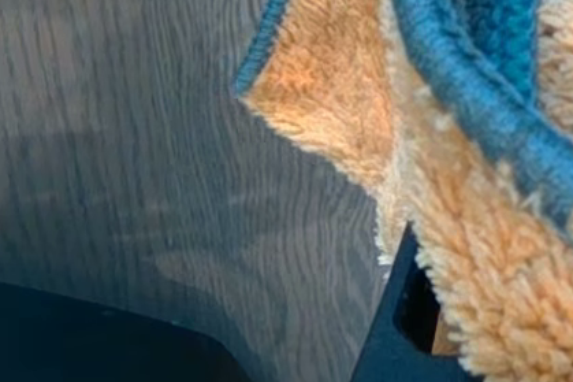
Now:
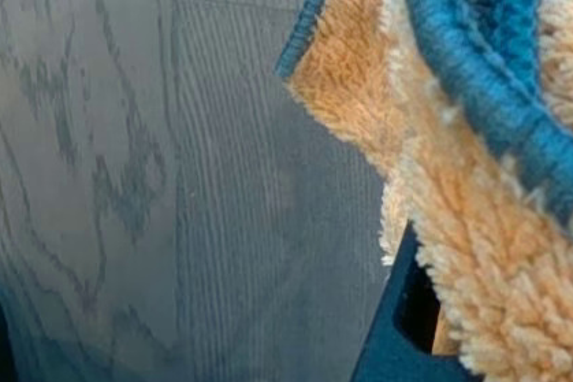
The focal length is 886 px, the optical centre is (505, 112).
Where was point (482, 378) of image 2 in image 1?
on the gripper
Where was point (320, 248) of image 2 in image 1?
out of view
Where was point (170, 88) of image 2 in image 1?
out of view
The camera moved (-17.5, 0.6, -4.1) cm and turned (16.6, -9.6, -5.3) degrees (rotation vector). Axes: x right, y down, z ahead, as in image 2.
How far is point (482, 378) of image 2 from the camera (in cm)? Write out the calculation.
Match in image 1: it moves with the camera, so can't triangulate
Depth by eye ≈ 8.0 cm
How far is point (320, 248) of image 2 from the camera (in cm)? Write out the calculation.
Match in image 1: out of view, so can't triangulate
Depth by eye ≈ 48.5 cm
